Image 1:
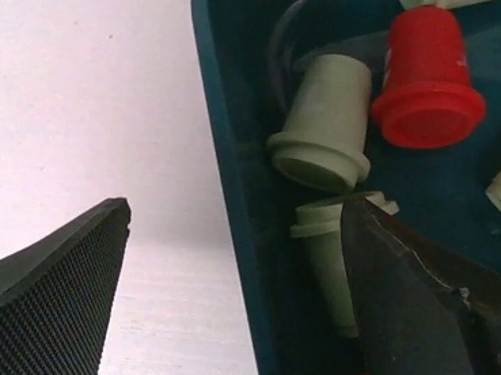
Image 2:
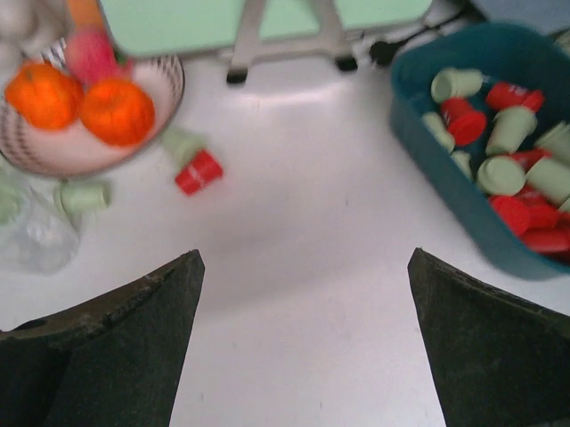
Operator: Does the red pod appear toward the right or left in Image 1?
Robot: Right
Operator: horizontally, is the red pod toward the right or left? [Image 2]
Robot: Right
